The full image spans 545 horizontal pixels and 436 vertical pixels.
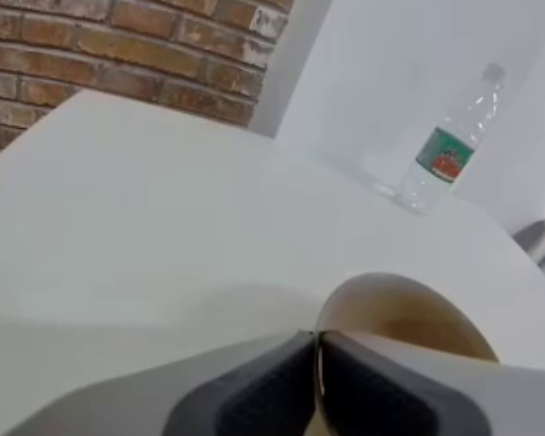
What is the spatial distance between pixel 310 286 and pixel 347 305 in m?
0.05

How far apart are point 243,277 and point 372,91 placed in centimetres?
31.1

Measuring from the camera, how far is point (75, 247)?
138 millimetres

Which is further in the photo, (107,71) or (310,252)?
(107,71)

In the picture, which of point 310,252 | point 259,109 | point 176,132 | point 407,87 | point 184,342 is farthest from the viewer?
point 259,109

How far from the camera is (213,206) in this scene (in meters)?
0.21

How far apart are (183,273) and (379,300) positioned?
0.12m

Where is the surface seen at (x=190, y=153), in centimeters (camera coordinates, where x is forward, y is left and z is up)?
(25.6, 8.2, 6.3)

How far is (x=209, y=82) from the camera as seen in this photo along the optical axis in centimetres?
46.0

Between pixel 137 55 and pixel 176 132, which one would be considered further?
pixel 137 55

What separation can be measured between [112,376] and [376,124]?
40.6 centimetres

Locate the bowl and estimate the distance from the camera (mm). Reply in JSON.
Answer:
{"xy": [406, 332], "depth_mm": 146}

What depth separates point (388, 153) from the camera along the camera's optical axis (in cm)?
39.8

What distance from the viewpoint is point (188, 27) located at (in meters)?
0.39

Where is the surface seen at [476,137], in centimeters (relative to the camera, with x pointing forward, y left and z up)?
(27.1, -25.8, 10.1)

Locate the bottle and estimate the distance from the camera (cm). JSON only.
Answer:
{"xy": [445, 146], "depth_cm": 28.5}

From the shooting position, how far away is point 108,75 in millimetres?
411

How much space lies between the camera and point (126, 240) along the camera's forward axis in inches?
6.18

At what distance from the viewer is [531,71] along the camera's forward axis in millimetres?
324
